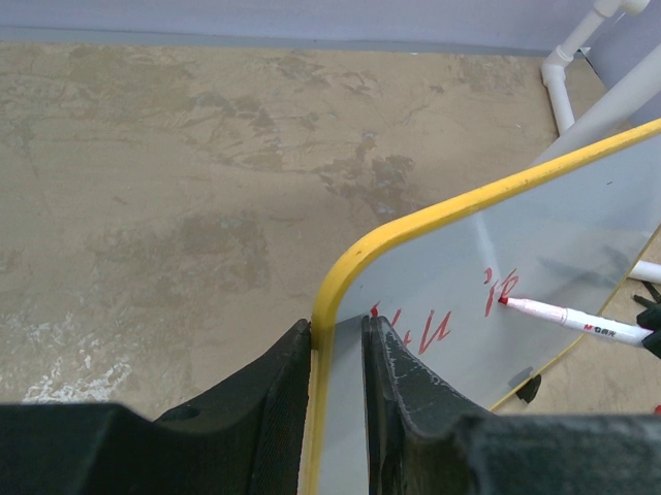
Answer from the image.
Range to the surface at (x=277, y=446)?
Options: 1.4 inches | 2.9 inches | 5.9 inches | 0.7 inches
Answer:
2.9 inches
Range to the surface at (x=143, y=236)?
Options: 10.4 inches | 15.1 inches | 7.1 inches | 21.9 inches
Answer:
15.1 inches
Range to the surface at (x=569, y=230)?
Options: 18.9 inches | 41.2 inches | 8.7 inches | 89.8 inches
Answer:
8.7 inches
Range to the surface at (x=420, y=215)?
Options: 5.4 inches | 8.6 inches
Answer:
5.4 inches
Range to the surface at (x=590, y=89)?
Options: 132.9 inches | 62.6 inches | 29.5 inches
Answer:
29.5 inches
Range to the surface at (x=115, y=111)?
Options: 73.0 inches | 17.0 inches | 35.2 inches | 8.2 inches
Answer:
17.0 inches
